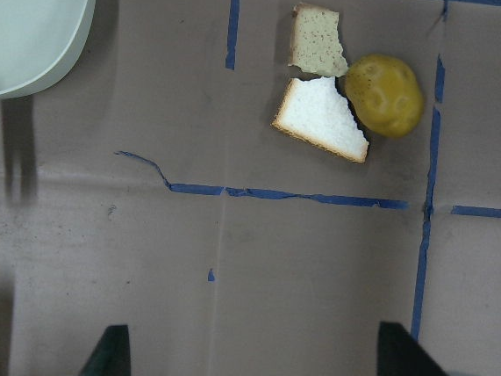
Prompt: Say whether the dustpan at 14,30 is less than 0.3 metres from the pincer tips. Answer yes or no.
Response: No.

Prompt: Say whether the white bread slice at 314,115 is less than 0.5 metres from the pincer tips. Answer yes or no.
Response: Yes.

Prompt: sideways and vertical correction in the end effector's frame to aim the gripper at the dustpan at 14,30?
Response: Left by 0.235 metres and up by 0.193 metres.

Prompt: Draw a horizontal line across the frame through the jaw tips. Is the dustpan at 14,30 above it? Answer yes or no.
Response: Yes.

